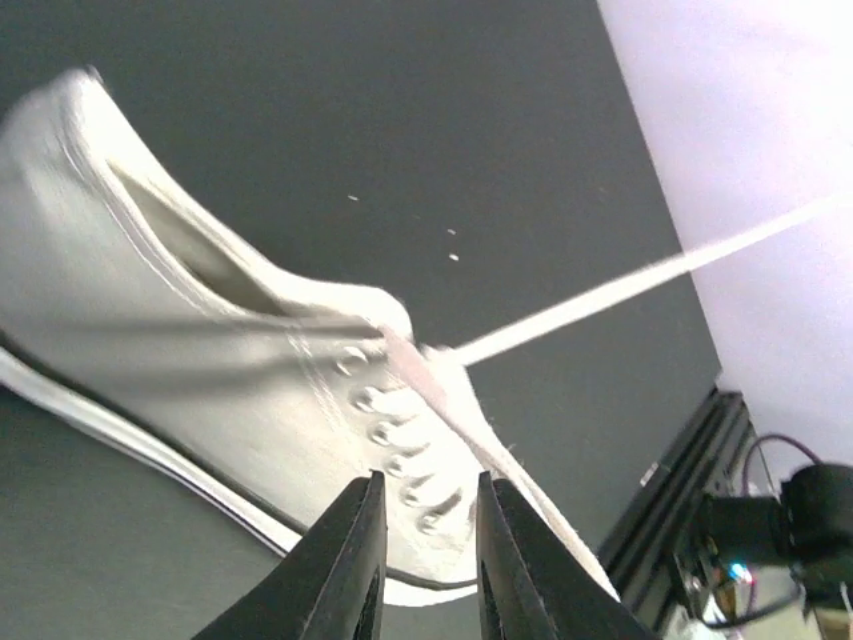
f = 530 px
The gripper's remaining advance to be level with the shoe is 4 inches.
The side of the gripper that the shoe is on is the left.
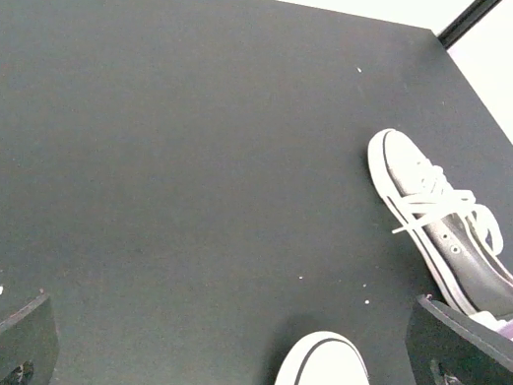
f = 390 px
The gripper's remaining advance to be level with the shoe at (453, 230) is 12 inches.
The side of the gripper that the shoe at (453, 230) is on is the right.
